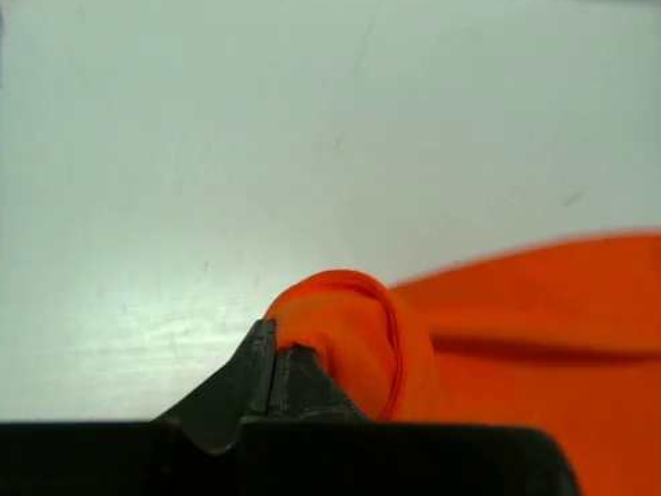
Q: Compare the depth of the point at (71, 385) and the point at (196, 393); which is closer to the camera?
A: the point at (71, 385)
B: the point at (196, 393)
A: B
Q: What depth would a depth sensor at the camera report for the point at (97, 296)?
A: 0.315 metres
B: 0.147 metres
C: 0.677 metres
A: A
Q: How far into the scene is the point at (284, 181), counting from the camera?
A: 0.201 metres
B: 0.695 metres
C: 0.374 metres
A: C
